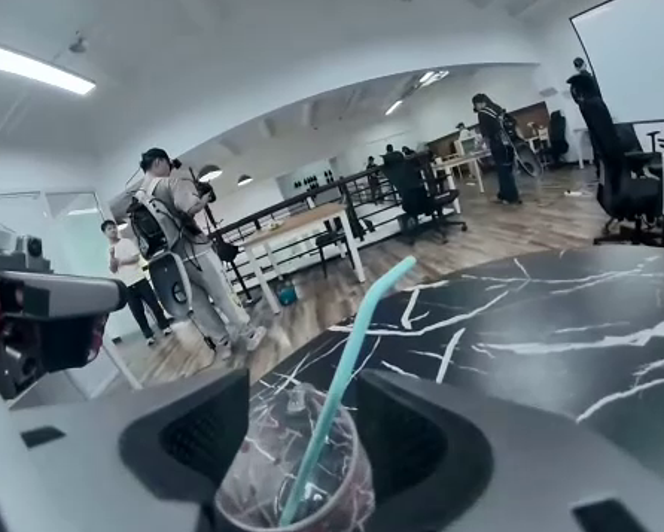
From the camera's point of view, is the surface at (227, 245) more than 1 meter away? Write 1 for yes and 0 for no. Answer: 1
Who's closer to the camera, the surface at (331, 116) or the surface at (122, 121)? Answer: The surface at (122, 121)
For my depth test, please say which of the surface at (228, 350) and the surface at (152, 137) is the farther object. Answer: The surface at (152, 137)
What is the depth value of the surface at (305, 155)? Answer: 3.89 meters
